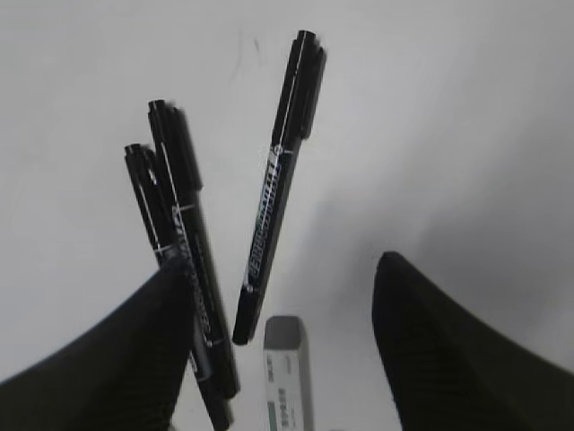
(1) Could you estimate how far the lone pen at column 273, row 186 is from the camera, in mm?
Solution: 184 mm
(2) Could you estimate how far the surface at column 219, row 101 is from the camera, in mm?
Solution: 195 mm
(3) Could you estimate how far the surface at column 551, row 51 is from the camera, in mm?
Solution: 164 mm
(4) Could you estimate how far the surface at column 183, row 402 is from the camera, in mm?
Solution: 213 mm
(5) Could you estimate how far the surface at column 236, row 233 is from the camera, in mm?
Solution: 198 mm
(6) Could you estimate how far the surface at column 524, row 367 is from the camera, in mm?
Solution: 70 mm
